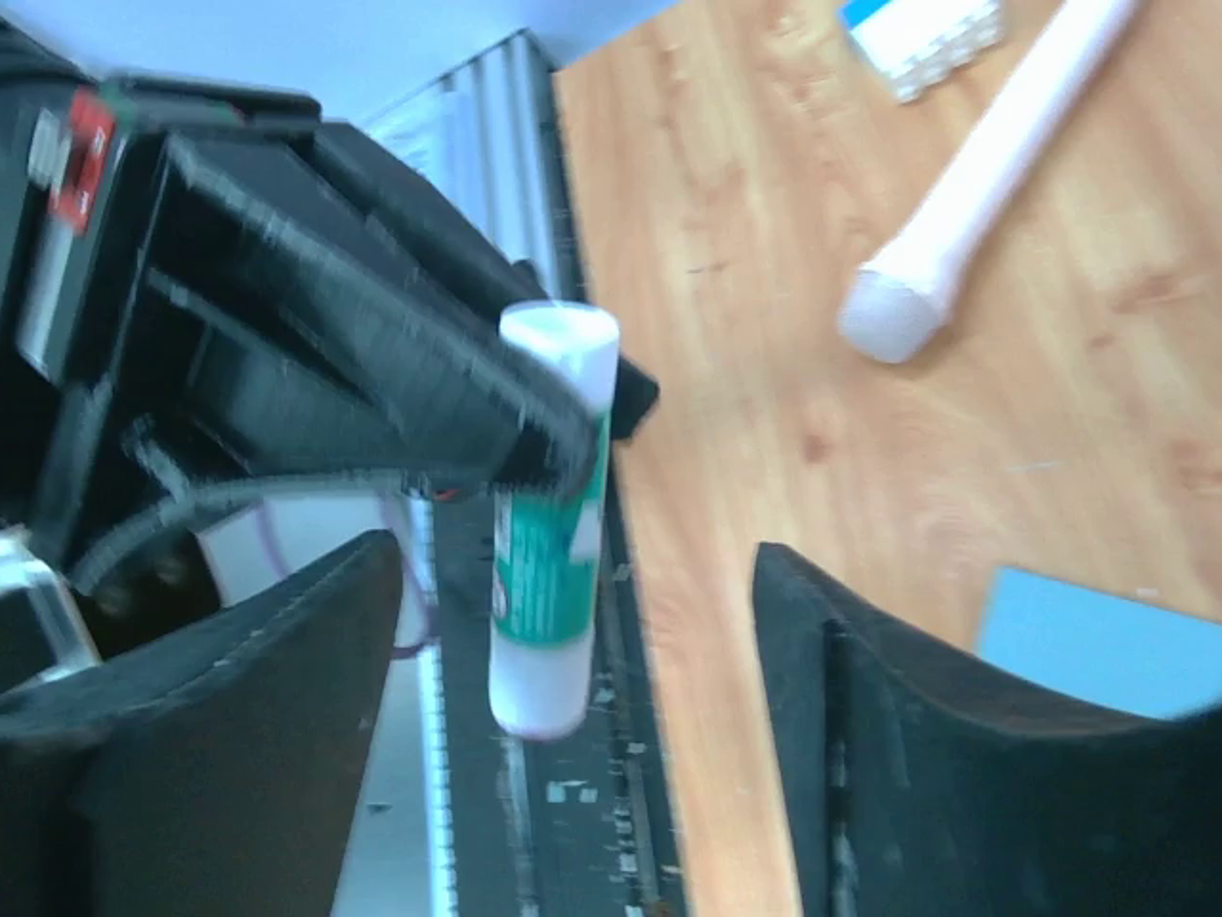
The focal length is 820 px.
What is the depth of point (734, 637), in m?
0.43
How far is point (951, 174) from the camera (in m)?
0.41
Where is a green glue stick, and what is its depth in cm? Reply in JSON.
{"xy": [566, 333], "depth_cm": 12.9}
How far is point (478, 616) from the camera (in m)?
0.51
